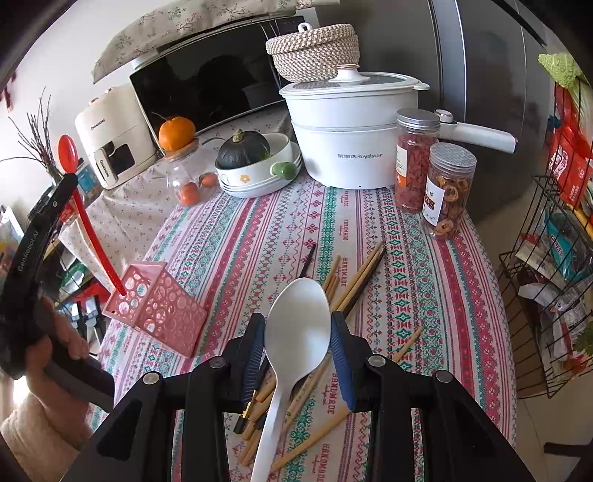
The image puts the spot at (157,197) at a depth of 57.0 centimetres.
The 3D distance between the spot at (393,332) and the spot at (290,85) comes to 41.8 centimetres.
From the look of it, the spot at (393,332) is 21.0 centimetres from the camera.
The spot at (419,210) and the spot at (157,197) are 66.8 centimetres apart.
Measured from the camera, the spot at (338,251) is 29.4 centimetres away.
